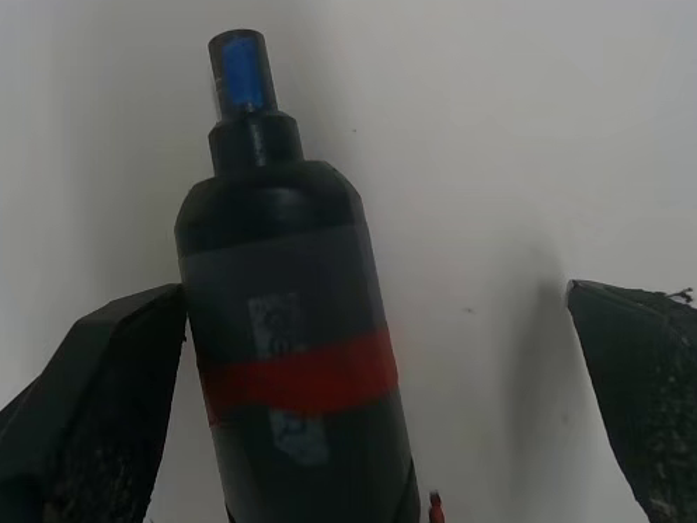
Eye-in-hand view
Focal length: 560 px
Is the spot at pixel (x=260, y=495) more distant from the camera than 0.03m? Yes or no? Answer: Yes.
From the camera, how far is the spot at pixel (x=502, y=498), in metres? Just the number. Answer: 0.110
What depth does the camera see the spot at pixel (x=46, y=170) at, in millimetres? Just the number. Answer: 109
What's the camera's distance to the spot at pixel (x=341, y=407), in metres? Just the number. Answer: 0.082
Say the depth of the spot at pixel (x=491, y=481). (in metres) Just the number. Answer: 0.110
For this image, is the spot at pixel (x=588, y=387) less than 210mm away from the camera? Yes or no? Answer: Yes.
